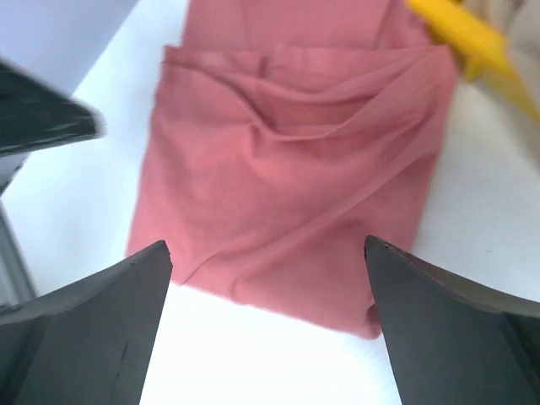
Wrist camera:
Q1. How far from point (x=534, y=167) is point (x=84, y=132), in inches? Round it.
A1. Approx. 10 inches

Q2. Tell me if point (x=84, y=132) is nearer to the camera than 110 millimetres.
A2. Nope

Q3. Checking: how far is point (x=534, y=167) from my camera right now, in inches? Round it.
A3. Approx. 8 inches

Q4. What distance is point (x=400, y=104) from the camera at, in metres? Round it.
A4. Approx. 0.23 metres

